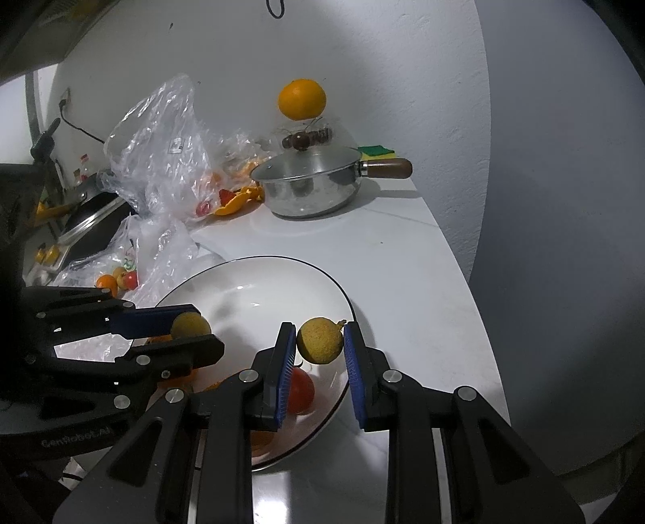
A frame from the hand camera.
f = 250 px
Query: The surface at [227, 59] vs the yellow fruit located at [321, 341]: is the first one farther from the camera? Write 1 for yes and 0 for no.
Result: 1
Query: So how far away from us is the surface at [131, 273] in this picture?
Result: 0.259m
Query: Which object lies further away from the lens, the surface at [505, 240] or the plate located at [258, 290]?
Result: the surface at [505, 240]
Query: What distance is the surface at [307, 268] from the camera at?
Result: 0.197m
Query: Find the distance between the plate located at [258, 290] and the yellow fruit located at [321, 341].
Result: 0.114m
